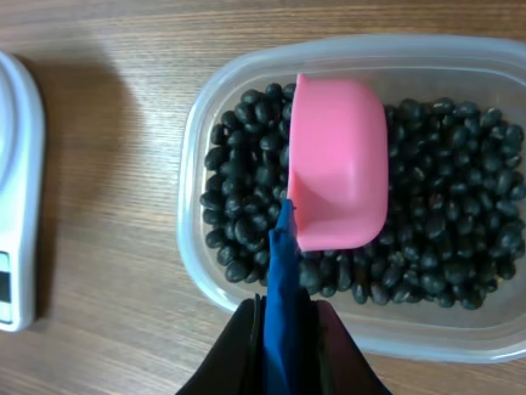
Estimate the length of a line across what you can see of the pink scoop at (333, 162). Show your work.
Physical size: about 3.7 cm
Edges: (289, 162), (386, 162)
Size in the image = 386 - 289 = 97 px
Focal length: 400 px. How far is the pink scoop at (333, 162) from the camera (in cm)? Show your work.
Depth = focal length * physical size / size in the image = 400 * 3.7 / 97 = 15.3 cm
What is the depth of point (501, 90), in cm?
15.3
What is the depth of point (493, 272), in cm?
16.5
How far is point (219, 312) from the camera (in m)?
0.249
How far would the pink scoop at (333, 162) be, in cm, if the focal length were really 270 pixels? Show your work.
Depth = focal length * physical size / size in the image = 270 * 3.7 / 97 = 10.3 cm
